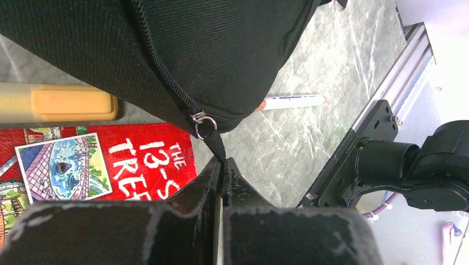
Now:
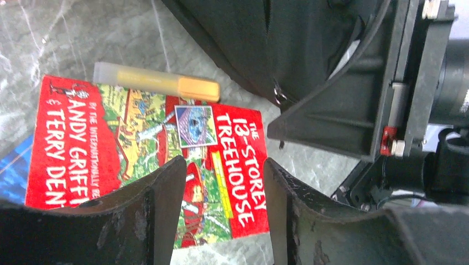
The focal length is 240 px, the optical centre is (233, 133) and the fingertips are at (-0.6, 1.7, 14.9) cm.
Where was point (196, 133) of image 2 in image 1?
[68, 184]
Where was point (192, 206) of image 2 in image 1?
out of view
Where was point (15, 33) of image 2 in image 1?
out of view
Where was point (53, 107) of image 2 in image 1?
out of view
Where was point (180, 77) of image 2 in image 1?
[33, 89]
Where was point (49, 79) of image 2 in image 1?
out of view
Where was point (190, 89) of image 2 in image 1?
[56, 108]
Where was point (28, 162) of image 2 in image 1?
out of view
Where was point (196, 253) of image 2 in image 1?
out of view
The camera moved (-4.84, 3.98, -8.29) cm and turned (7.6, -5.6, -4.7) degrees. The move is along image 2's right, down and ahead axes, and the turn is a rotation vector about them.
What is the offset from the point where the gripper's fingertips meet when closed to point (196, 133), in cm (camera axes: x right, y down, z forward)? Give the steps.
Match in image 1: (68, 184)
Lens distortion: small
Corrected for the turn = (68, 184) rotated by (-7.6, 5.6, 4.7) degrees = (91, 202)
Shift in x = 91 - 196 = -105 px
Pixels from centre = 91 - 233 = -142 px
Depth = (focal length × move right - pixels from centre × move ahead) / shift = (240 × (-4.84) - (-142) × (-8.29)) / (-105) = (-1161.6 - 1177.18) / (-105) = -2338.78 / (-105) = 22.3 cm
Right of the camera = (x - centre x) × depth / focal length = (196 - 233) × 22.3 / 240 = -3.4 cm
Down from the camera = (y - centre y) × depth / focal length = (133 - 133) × 22.3 / 240 = 0.0 cm
Offset = (right, down, depth) - fingertips = (-3.4, 0.0, 22.3) - (-0.6, 1.7, 14.9) = (-2.8, -1.7, 7.4) cm
Would closing now pinch that exact spot? no
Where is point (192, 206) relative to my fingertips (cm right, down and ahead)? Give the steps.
Match in image 1: out of view, so can't triangulate
Estimated depth ≈ 20.0 cm
Right of the camera = (x - centre x) × depth / focal length = (192 - 233) × 20.0 / 240 = -3.4 cm
Down from the camera = (y - centre y) × depth / focal length = (206 - 133) × 20.0 / 240 = 6.1 cm
Offset = (right, down, depth) - fingertips = (-3.4, 6.1, 20.0) - (-0.6, 1.7, 14.9) = (-2.8, 4.4, 5.1) cm
Would closing now pinch that exact spot? no
